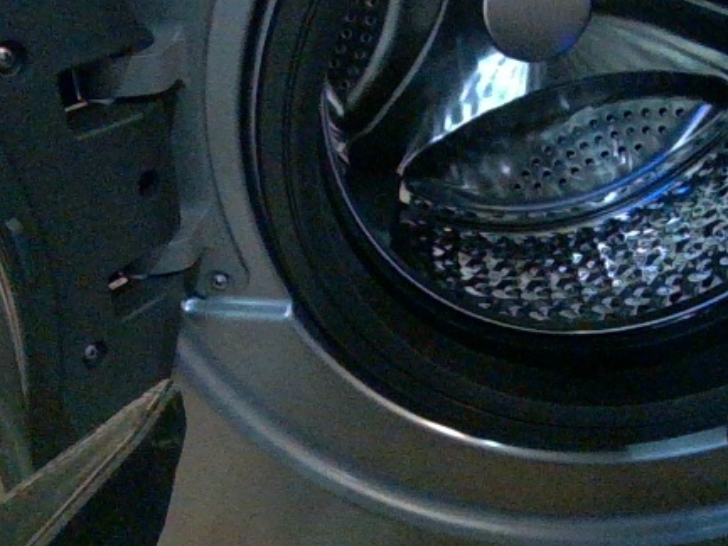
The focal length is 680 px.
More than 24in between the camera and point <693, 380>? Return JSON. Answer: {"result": false}
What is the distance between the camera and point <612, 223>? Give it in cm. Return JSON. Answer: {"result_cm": 73.9}
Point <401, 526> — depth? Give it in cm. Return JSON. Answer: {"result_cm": 44.3}
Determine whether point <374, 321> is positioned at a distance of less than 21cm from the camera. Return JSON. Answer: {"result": false}
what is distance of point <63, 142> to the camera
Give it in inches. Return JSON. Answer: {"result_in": 9.5}
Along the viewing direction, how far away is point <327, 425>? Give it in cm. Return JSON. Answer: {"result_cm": 40.2}
